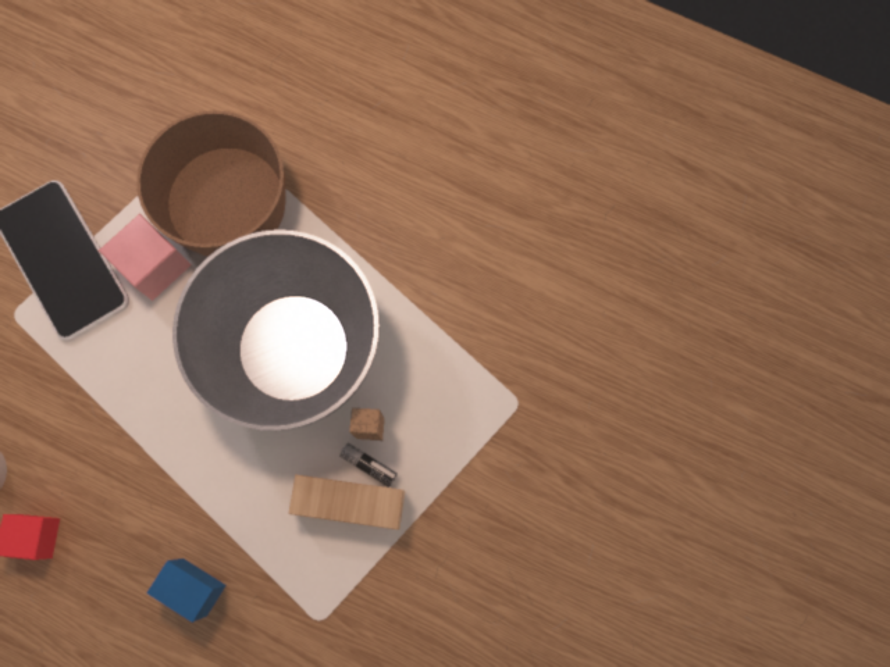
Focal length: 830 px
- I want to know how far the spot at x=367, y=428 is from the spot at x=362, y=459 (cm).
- 5.2 cm
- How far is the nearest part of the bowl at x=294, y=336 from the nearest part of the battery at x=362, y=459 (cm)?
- 3.8 cm
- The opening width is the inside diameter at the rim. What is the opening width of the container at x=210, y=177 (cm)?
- 11.8 cm
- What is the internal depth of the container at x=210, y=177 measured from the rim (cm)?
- 5.3 cm
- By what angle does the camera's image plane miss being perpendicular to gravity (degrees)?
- 13°
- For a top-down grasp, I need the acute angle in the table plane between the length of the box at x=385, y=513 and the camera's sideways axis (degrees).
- 8°
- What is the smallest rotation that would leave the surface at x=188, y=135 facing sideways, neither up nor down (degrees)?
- 8°
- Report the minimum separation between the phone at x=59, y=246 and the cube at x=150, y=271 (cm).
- 0.5 cm
